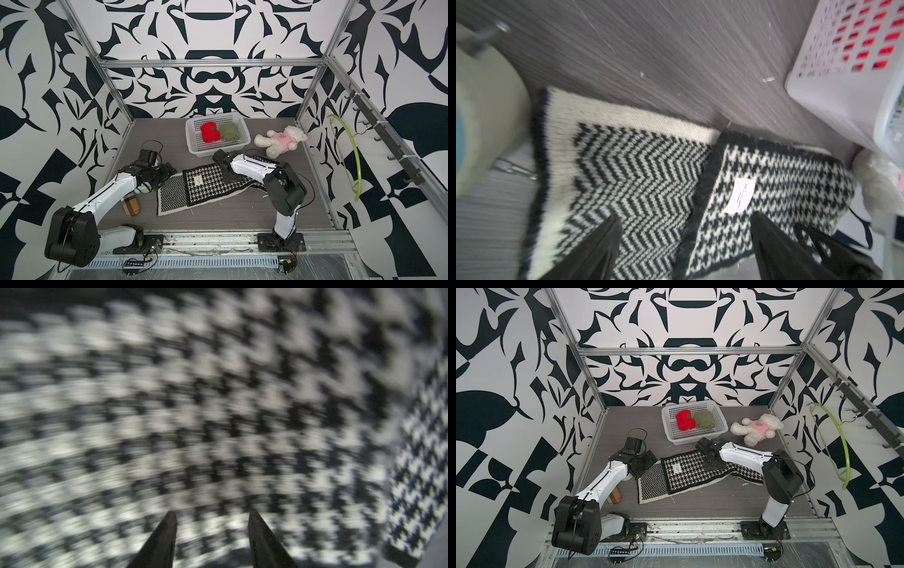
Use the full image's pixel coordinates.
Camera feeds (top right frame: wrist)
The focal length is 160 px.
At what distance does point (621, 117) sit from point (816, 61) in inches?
8.41

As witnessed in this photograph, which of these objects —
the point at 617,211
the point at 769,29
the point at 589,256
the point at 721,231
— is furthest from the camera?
the point at 721,231

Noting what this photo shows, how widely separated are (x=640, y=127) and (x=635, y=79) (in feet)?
0.123

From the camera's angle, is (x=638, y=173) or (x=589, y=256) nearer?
(x=589, y=256)

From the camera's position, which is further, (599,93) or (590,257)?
(599,93)

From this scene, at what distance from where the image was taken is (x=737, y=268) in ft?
0.952

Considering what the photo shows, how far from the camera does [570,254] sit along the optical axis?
0.066 meters

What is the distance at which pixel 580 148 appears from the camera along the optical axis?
0.395 ft

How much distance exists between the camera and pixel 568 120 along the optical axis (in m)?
0.113

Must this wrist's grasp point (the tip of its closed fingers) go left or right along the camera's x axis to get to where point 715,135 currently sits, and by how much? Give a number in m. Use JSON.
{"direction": "right", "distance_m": 0.037}

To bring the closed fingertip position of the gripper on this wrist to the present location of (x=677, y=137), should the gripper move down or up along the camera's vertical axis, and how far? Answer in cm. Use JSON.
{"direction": "up", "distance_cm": 4.8}

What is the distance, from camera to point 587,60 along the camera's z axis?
109mm

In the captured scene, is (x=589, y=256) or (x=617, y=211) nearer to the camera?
(x=589, y=256)

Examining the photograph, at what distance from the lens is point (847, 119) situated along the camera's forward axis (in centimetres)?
15.8

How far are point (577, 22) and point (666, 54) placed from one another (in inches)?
2.51

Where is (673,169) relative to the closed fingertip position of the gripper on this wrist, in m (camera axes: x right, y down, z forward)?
(-0.009, -0.017, 0.067)

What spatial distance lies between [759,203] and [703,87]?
18.1cm

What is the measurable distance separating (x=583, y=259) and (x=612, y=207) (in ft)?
0.261

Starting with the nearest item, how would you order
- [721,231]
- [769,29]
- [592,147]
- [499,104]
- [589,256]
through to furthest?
[589,256] → [499,104] → [592,147] → [769,29] → [721,231]

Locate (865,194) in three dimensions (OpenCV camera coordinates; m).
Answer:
(0.454, 0.137, 0.387)

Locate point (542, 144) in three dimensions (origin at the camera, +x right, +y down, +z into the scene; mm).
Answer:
(-98, 6, 109)

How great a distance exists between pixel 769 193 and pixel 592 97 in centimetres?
25.8

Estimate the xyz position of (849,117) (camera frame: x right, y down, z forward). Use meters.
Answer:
(0.160, -0.016, 0.149)

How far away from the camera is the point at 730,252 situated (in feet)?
0.737

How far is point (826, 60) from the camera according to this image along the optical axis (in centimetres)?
16.4

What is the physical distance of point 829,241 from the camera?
0.225 m

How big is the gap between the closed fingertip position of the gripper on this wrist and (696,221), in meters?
0.102
